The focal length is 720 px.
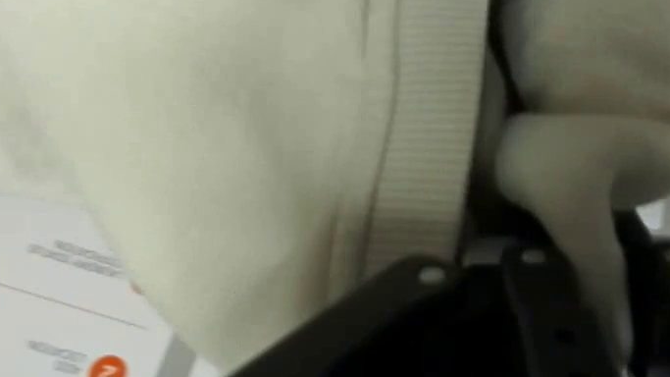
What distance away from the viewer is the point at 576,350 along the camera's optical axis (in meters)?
0.092

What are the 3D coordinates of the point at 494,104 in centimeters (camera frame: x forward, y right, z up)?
(14.9, 3.4, 1.8)

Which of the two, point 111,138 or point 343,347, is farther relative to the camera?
point 111,138

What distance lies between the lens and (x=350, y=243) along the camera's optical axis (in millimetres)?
142

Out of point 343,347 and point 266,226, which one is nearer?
point 343,347

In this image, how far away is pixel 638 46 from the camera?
13.5 centimetres

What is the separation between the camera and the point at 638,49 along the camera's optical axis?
13.5cm

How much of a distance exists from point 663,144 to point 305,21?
0.073 m

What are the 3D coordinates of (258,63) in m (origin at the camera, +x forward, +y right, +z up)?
(0.140, -0.014, 0.024)

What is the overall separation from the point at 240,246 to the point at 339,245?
2.1cm

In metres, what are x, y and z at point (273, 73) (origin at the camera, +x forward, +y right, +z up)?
(0.140, -0.012, 0.022)

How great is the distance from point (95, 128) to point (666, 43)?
0.378ft

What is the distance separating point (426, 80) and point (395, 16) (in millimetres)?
13

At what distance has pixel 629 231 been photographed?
0.436 ft

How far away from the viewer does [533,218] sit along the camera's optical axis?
5.50 inches

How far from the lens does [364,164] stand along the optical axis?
0.458 ft

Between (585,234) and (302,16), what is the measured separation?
66 millimetres

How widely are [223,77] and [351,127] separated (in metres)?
0.026

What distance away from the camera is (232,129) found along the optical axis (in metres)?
0.143

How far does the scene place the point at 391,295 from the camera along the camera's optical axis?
11.5 centimetres

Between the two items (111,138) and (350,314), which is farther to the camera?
(111,138)
